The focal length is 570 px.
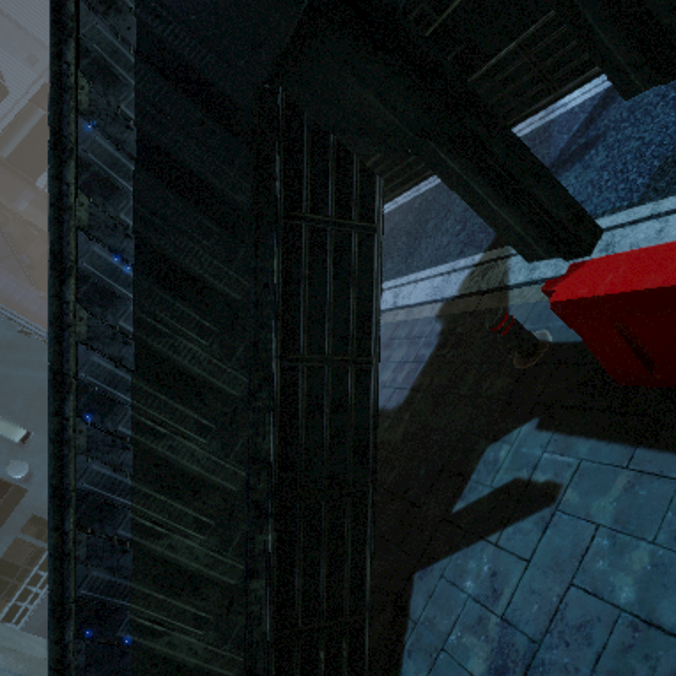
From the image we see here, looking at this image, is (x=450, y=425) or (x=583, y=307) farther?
(x=450, y=425)

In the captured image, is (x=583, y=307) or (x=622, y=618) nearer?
(x=622, y=618)

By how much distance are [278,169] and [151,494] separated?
175 cm

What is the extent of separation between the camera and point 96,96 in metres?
2.83

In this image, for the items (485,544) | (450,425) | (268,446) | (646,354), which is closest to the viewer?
(268,446)

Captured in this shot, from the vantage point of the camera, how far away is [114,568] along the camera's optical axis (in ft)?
9.09

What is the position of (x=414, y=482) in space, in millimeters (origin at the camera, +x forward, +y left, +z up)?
(5605, -809, -1485)

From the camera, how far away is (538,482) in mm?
4062

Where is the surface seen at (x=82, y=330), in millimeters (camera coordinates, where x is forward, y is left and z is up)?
(2717, 1088, 14)

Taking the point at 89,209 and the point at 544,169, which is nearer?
the point at 544,169

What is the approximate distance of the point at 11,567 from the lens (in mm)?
22018

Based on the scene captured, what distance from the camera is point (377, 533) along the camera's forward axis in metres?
5.61

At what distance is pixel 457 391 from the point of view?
6.00m

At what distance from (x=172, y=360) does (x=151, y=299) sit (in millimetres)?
302

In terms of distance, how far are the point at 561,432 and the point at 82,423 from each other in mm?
3254

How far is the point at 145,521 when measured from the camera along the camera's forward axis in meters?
2.88

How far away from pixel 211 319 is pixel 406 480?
346cm

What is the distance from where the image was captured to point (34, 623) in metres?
21.2

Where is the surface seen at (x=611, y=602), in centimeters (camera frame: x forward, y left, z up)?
(294, -158, -153)

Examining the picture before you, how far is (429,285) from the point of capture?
896 centimetres

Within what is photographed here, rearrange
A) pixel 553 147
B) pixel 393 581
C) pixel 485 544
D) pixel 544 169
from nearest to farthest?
pixel 544 169
pixel 485 544
pixel 393 581
pixel 553 147

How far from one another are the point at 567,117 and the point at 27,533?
22684 millimetres

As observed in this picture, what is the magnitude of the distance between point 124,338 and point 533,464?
10.0 feet
